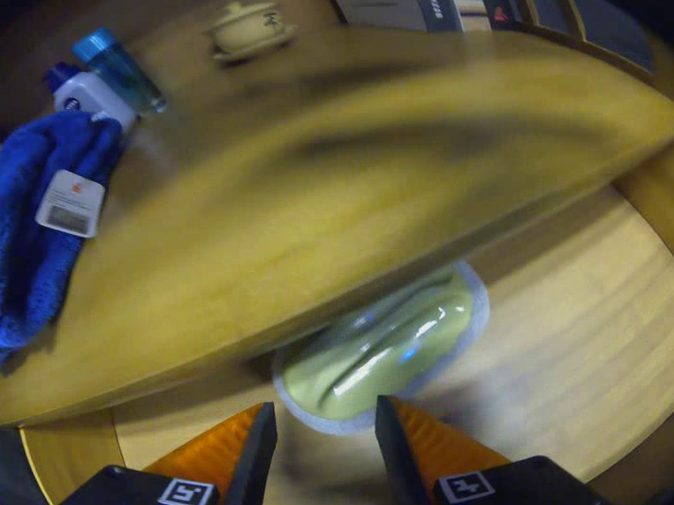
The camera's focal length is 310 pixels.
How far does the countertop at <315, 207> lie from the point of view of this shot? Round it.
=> 8 centimetres
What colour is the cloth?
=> Bright blue
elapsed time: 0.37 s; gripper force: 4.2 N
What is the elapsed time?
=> The elapsed time is 0.37 s.
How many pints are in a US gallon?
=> 8 pints
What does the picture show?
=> A gripper with orange and black fingers reaches toward a shiny green item with a pale border in an open wooden drawer, below a wooden top holding a blue cloth, bottles and a small teapot-like object.
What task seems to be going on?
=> Handling an item in a drawer
